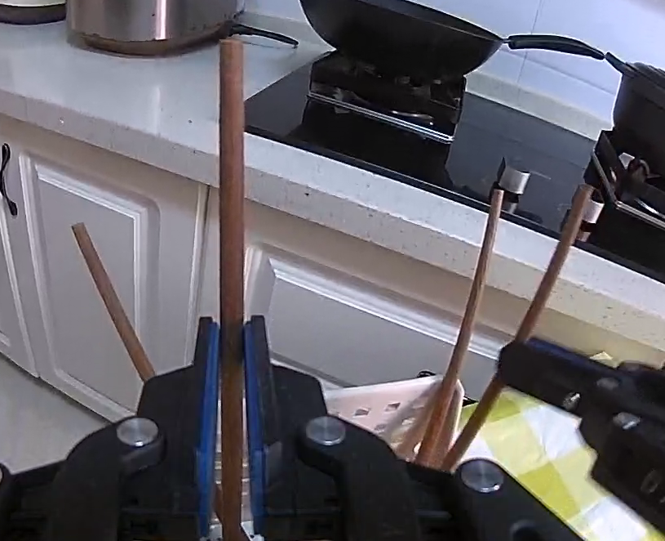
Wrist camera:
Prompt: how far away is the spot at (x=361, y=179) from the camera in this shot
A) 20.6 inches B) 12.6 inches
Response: A

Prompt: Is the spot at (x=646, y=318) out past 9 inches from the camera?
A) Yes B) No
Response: A

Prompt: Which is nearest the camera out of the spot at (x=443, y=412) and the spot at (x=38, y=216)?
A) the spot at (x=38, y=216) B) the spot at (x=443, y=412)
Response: B

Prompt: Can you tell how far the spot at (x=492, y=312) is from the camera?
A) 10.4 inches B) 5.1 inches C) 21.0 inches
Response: C

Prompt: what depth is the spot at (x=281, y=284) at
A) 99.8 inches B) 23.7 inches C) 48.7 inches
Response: B

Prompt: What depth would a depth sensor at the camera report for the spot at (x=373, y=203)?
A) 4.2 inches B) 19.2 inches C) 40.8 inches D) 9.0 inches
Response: B

